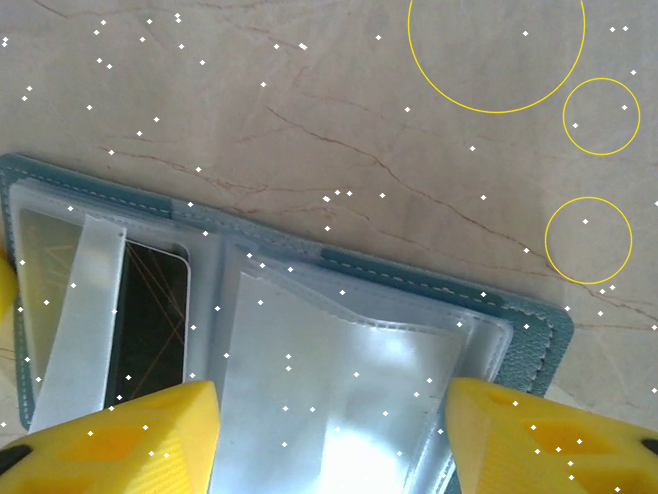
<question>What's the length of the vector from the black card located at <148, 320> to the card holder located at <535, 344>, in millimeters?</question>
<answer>100 millimeters.</answer>
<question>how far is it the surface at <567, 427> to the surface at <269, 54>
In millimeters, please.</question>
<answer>94 millimeters.</answer>
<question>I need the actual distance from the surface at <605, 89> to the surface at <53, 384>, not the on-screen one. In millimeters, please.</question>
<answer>169 millimeters.</answer>
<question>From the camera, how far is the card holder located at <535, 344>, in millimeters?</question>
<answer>92 millimeters.</answer>
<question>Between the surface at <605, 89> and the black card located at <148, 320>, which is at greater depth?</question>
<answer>The black card located at <148, 320>.</answer>
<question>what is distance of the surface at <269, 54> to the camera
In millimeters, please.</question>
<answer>90 millimeters.</answer>
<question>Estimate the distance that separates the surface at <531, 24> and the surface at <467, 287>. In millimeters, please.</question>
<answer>54 millimeters.</answer>
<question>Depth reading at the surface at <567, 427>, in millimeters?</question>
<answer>70 millimeters.</answer>
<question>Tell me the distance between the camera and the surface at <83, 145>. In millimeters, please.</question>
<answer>110 millimeters.</answer>
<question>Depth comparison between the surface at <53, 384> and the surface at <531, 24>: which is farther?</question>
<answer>The surface at <53, 384>.</answer>
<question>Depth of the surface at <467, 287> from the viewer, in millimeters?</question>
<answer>93 millimeters.</answer>
